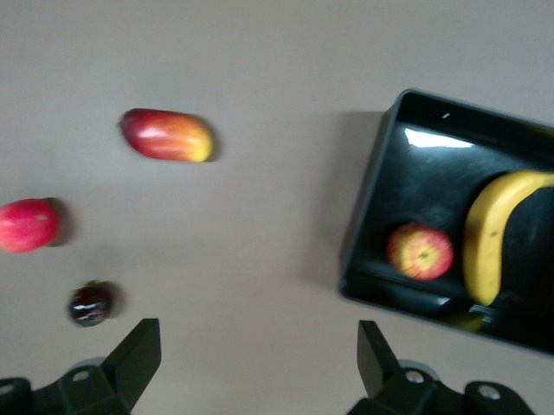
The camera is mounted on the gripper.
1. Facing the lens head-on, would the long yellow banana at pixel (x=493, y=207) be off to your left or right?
left
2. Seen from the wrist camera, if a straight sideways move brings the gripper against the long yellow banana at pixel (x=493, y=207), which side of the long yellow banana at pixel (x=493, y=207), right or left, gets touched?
left
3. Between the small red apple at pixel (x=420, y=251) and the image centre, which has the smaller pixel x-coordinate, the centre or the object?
the centre
